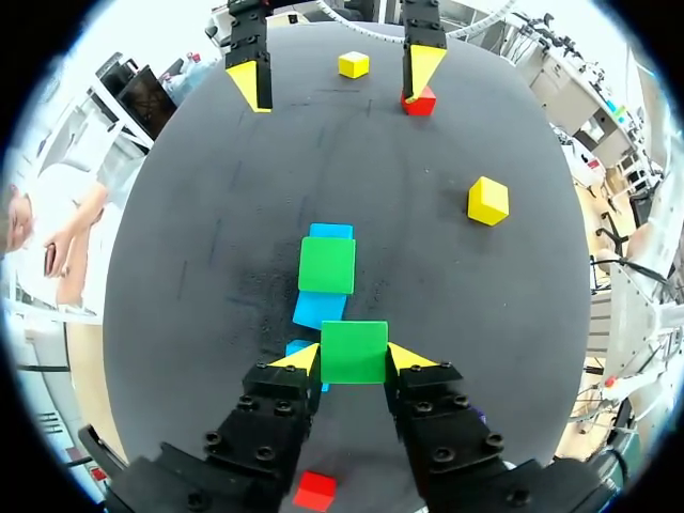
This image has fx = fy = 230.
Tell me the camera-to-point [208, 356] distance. around 16.2 centimetres
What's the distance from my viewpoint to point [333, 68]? around 24.4 centimetres
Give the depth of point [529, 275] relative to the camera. around 17.9 centimetres
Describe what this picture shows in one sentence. A fisheye view looks down on a dark tabletop with colored blocks, black robot grippers with yellow fingertips, and a cluttered room around the table.
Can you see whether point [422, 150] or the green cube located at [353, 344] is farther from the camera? point [422, 150]
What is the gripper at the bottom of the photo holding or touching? A green block
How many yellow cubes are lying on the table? There are two yellow cubes on the table.
